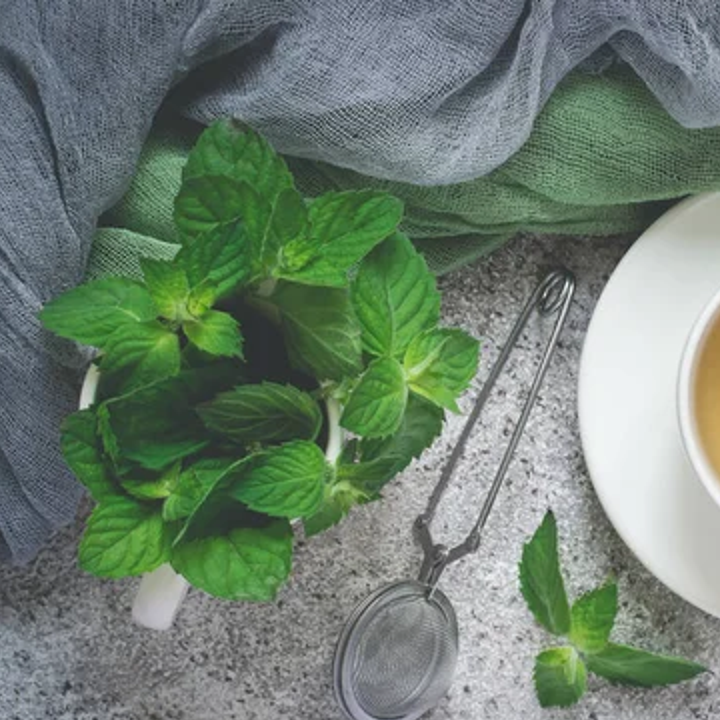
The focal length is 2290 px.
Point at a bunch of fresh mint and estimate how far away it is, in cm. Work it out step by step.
Location: (253, 375)
Endpoints: (133, 575), (357, 195)
Apparent span = √((357 - 133)² + (575 - 195)²) = 441 px
Real span ≈ 12.3 cm
Distance from the camera = focal length · real span / apparent span = 2290 · 12.3 / 441 = 63.9 cm
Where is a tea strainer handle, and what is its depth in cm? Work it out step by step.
Location: (423, 525)
Endpoints: (423, 581), (563, 269)
Apparent span = √((563 - 423)² + (581 - 269)²) = 342 px
Real span ≈ 11.3 cm
Distance from the camera = focal length · real span / apparent span = 2290 · 11.3 / 342 = 75.7 cm
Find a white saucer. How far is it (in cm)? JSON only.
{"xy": [651, 399], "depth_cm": 72.8}
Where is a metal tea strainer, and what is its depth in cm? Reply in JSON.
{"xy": [417, 611], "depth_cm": 75.1}
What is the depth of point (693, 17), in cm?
69.7
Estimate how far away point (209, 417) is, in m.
0.644
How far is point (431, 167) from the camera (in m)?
0.709
